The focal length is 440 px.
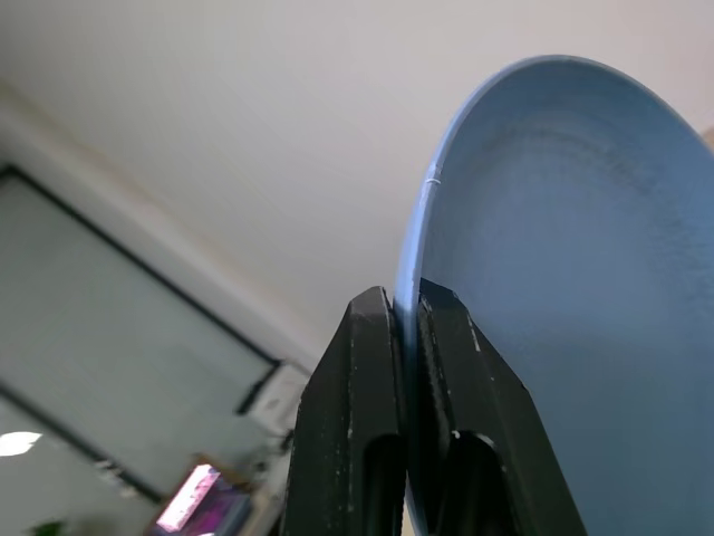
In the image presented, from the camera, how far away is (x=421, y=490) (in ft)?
0.229

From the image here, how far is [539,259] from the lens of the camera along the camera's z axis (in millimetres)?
143

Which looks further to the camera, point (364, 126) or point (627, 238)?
point (364, 126)

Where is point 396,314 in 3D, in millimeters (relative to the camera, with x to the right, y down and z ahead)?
(8, 8, 81)

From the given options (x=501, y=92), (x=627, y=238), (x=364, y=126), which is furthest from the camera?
(x=364, y=126)

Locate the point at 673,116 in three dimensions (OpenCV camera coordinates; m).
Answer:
(0.127, -0.060, 0.172)

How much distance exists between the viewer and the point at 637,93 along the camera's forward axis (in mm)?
163

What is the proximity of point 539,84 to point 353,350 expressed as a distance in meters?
0.110

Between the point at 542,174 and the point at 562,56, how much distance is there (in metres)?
0.036

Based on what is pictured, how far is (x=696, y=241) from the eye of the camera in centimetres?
18.4

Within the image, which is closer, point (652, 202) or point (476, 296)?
point (476, 296)

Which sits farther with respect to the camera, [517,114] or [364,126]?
[364,126]

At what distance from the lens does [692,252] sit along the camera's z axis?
0.603 ft

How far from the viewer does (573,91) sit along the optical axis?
0.485 ft

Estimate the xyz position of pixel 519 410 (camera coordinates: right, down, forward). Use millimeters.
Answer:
(24, 20, 63)

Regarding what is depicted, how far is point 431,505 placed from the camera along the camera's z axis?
0.219 ft

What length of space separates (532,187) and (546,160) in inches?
0.52

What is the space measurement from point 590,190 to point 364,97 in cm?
67.2

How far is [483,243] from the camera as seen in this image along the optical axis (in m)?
0.127

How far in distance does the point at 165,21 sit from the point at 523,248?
0.956 m

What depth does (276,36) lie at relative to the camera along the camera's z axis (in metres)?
0.776

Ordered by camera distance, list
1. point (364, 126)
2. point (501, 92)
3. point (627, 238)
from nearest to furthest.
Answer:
1. point (501, 92)
2. point (627, 238)
3. point (364, 126)

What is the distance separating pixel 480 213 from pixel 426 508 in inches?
3.28
